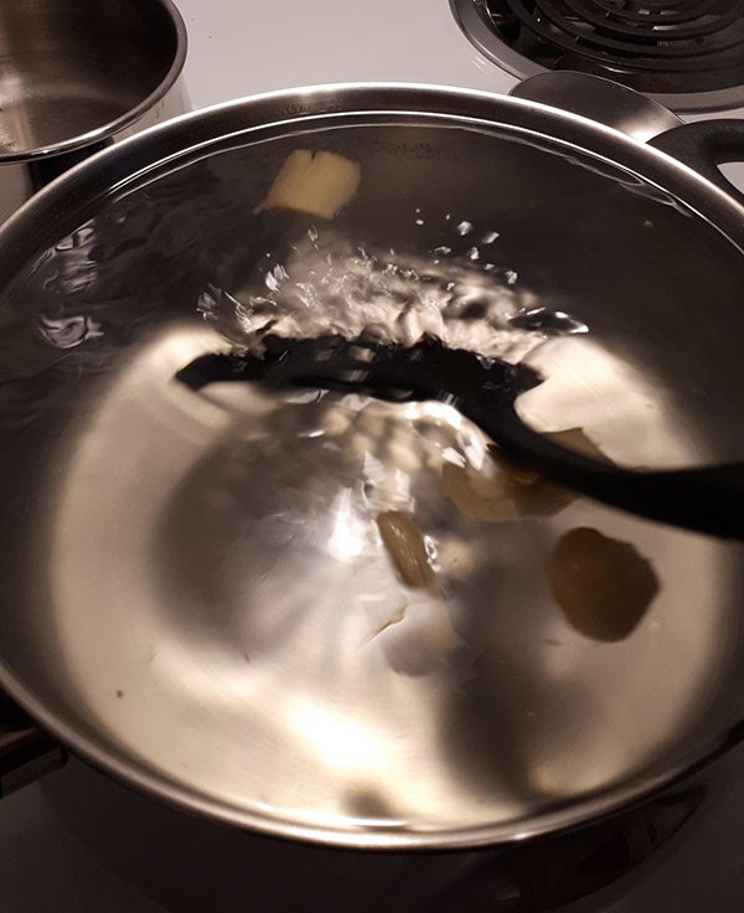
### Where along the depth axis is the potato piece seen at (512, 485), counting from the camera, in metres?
0.474 m from the camera.

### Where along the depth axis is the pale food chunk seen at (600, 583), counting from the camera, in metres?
0.444 m from the camera.

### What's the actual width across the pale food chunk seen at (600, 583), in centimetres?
The pale food chunk seen at (600, 583): about 3.6 cm.

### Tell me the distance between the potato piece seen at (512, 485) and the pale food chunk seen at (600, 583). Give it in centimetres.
Straight line: 4.8 cm.

